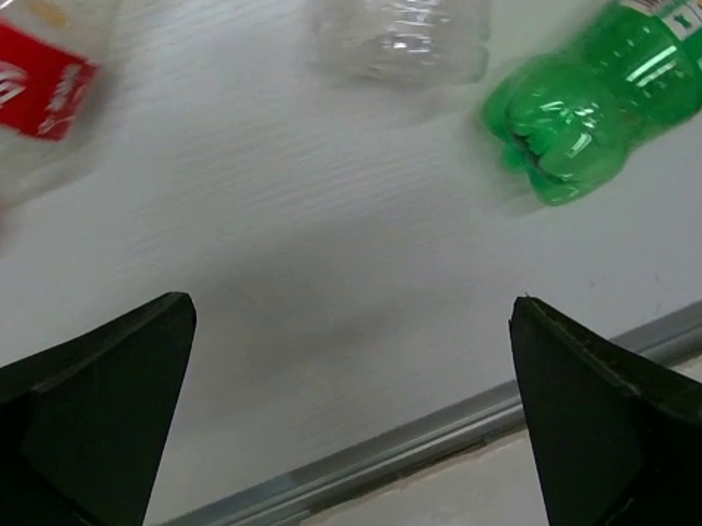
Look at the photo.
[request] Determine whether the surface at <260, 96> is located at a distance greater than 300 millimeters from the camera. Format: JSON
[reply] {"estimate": false}
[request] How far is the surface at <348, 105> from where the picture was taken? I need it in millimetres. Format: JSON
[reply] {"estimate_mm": 252}
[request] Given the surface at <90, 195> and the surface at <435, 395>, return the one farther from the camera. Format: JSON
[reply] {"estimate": "surface at <435, 395>"}
